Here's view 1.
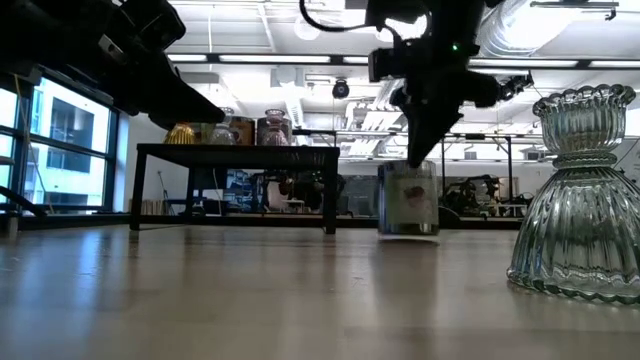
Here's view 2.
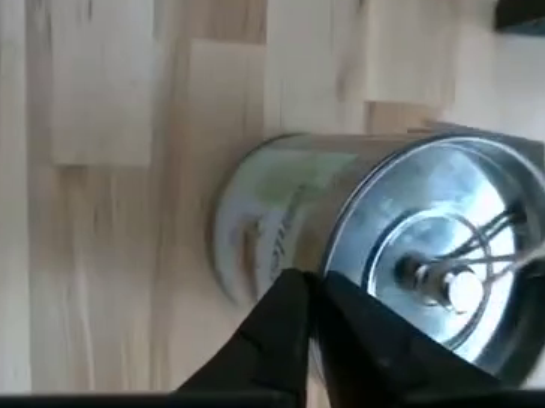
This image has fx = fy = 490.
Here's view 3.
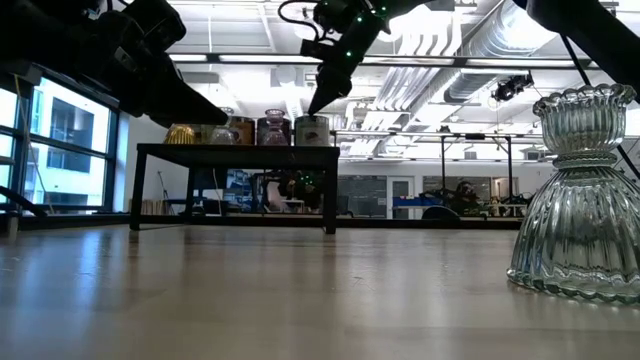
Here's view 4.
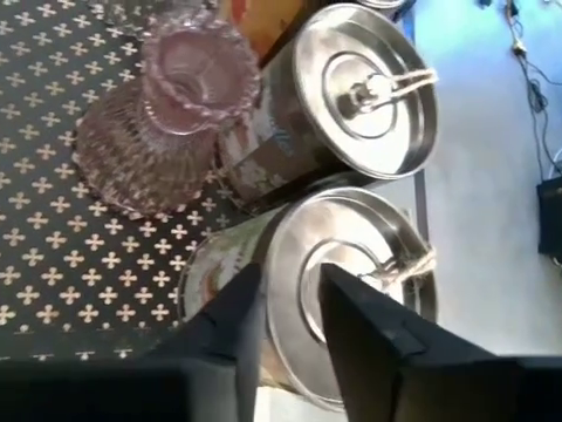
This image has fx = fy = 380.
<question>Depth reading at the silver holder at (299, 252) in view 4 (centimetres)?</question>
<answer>11.6 centimetres</answer>
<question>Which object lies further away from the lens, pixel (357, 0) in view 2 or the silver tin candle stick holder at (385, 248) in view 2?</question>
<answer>pixel (357, 0) in view 2</answer>
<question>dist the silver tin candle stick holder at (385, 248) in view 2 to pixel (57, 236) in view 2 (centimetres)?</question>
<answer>12.8 centimetres</answer>
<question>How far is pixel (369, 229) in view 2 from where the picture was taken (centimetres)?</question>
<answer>11.6 centimetres</answer>
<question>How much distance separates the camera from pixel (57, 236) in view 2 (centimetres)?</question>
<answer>18.4 centimetres</answer>
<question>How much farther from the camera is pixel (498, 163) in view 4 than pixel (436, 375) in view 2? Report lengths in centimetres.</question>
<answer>200.5 centimetres</answer>
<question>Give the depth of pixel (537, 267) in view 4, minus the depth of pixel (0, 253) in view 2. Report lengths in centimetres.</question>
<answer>187.3 centimetres</answer>
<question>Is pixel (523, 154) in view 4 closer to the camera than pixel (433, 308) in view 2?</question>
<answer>no</answer>
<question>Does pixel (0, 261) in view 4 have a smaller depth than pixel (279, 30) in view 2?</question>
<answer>yes</answer>
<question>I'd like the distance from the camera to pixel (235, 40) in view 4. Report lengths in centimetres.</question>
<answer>12.3 centimetres</answer>
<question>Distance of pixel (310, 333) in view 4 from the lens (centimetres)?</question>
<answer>11.2 centimetres</answer>
